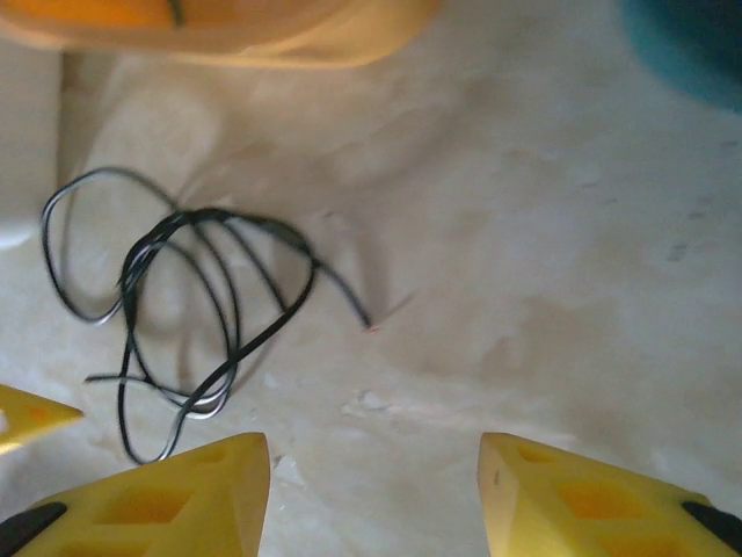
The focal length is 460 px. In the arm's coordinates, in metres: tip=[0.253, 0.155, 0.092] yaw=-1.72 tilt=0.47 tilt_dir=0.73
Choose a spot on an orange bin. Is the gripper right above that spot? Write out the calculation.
Orange bin: pixel (223, 31)
Spot straight below the gripper: (453, 346)
Gap right in the picture: about -0.043 m
Gap up in the picture: about 0.093 m
Picture right, in the arm's axes = (cos(yaw), sin(yaw)) = (cos(-1.72), sin(-1.72)) = (-0.149, -0.989)
Picture up, in the arm's axes = (-sin(yaw), cos(yaw)) = (0.989, -0.149)
Move = gap right * picture right + gap up * picture up = -0.043 * (-0.149, -0.989) + 0.093 * (0.989, -0.149) = (0.098, 0.029) m
New position = tip + move = (0.253, 0.155) + (0.098, 0.029) = (0.351, 0.184) m
Distance to move = sqrt(0.098^2 + 0.029^2) = 0.102 m
Lined up (within 0.02 m)? 0.102 >= 0.02, so no
